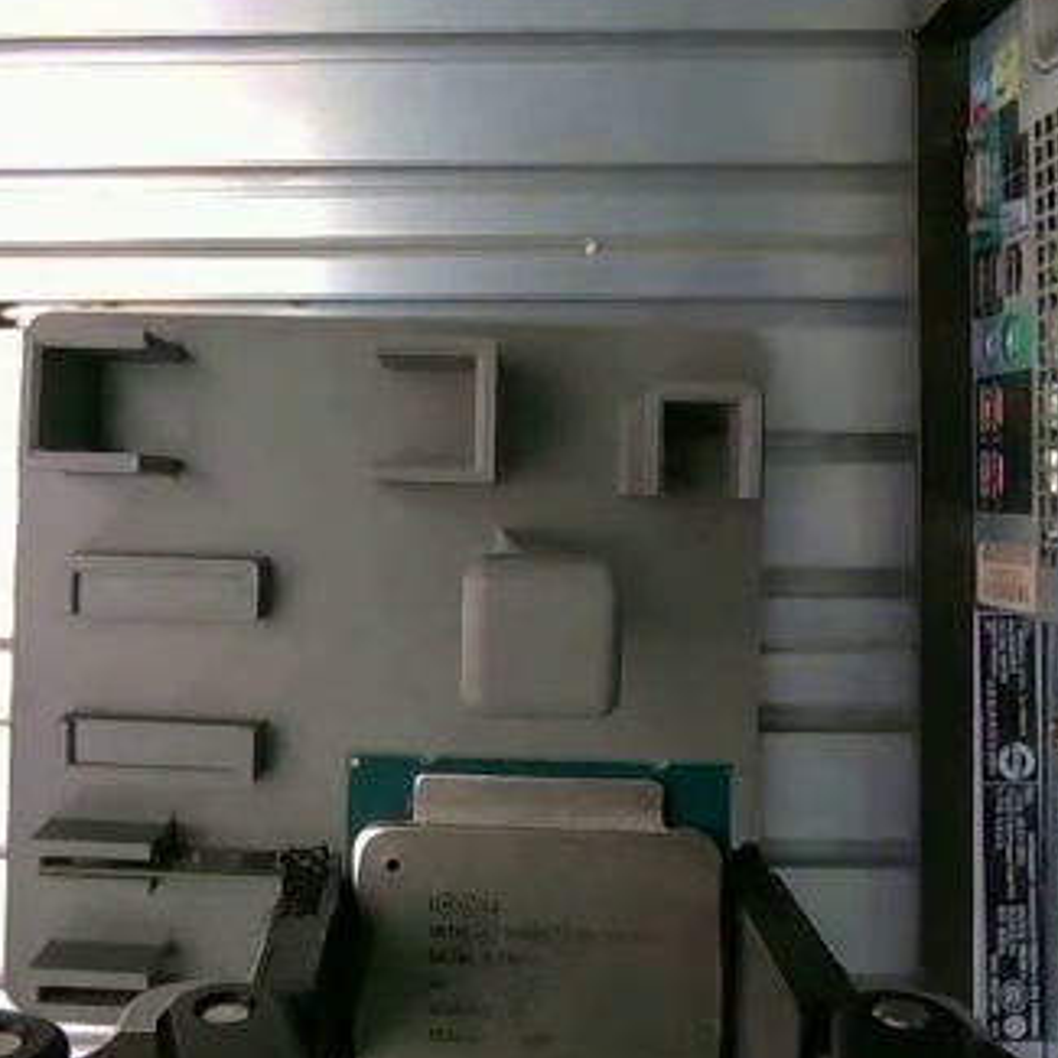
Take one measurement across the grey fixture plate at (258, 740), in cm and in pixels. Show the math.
Physical size ≈ 21.8 cm
Opposite edges: (15, 665), (760, 680)
Apparent size = √((760 − 15)² + (680 − 665)²) = 745 px
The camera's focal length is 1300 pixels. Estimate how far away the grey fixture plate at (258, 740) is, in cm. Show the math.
Distance = focal length × physical size / apparent size = 1300 × 21.8 / 745 = 38.0 cm
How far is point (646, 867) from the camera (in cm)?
14.9
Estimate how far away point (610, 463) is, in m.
0.375
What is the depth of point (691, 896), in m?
0.149
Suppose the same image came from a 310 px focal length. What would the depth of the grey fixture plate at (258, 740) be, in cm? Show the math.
Distance = focal length × physical size / apparent size = 310 × 21.8 / 745 = 9.1 cm
